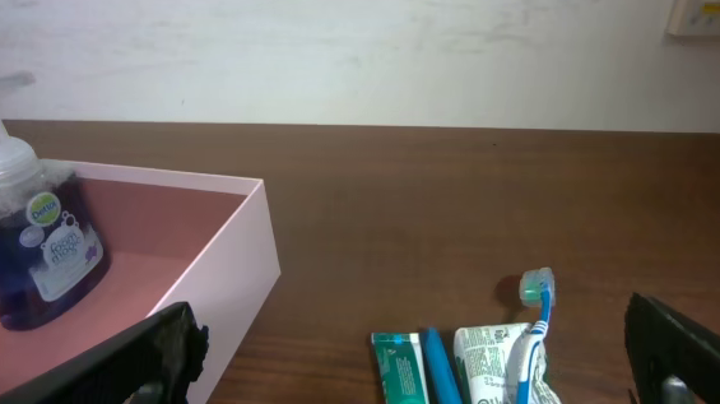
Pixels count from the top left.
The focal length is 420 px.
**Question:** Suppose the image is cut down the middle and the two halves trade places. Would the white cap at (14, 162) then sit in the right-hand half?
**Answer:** yes

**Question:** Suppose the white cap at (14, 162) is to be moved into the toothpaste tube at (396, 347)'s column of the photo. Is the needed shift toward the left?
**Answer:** no

